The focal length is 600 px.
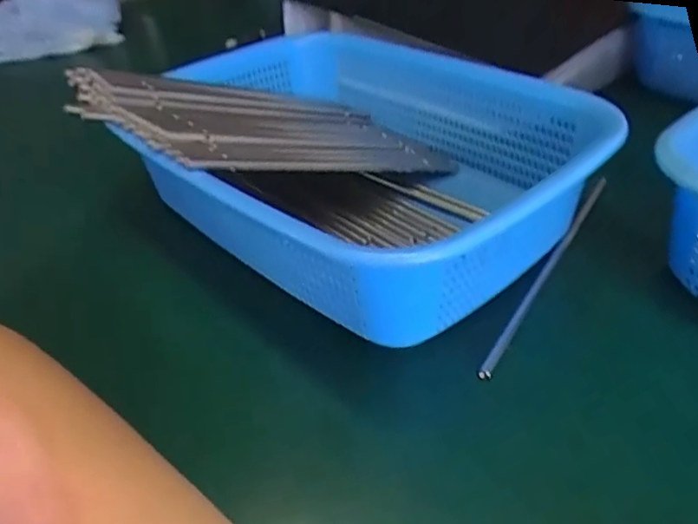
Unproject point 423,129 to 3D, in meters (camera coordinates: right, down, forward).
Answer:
(0.052, -0.091, 0.417)

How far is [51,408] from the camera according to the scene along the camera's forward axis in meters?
0.22

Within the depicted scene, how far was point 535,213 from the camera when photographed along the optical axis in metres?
0.27

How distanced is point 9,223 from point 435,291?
0.49 metres

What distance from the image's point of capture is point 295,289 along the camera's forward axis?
1.051 ft

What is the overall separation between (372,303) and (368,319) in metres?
0.02

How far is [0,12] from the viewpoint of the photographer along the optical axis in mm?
560

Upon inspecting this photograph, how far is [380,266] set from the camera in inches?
9.54

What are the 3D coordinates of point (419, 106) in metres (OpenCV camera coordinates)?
(0.048, -0.106, 0.412)

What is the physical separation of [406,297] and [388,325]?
0.03 meters

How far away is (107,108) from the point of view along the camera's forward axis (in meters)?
0.34

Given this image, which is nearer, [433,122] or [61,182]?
[433,122]

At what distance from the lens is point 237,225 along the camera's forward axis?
0.30 meters

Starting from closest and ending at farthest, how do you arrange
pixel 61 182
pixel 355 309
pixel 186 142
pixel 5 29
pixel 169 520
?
pixel 169 520 → pixel 355 309 → pixel 186 142 → pixel 61 182 → pixel 5 29

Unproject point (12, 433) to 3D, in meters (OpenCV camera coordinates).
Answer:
(-0.116, 0.059, 0.208)

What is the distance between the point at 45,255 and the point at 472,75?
0.47 metres

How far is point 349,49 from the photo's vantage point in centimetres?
40.6

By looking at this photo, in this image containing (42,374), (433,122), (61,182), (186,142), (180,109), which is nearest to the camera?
(42,374)

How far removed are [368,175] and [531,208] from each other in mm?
131

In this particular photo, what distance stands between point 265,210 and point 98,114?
137mm

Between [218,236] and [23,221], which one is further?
[23,221]

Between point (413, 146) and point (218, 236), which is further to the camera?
point (413, 146)

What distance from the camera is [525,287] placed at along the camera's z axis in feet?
1.06
